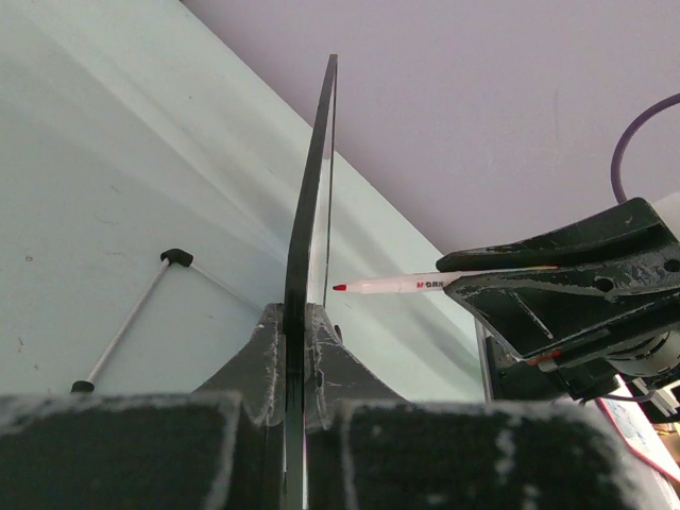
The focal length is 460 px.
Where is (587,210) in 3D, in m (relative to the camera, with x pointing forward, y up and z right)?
(0.820, 0.076, 0.424)

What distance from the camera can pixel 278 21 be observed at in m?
0.744

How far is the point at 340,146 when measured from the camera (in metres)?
0.821

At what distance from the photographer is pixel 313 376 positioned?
8.7 cm

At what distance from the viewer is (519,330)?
0.270m

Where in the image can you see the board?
[312, 182]

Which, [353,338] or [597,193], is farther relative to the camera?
[597,193]

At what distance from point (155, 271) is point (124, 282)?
1.17 inches

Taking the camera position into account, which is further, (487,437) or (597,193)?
(597,193)

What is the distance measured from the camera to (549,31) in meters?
0.703

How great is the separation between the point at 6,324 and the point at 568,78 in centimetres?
79.0

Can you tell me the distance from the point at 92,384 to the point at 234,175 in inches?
11.69

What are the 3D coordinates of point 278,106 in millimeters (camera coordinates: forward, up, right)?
(734, 240, -100)

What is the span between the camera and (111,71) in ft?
1.461

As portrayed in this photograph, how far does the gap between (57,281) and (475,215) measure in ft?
2.380

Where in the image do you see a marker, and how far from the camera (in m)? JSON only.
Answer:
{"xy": [386, 285], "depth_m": 0.257}

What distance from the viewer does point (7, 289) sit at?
23.9cm

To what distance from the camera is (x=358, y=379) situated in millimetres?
84

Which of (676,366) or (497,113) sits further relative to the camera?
(497,113)
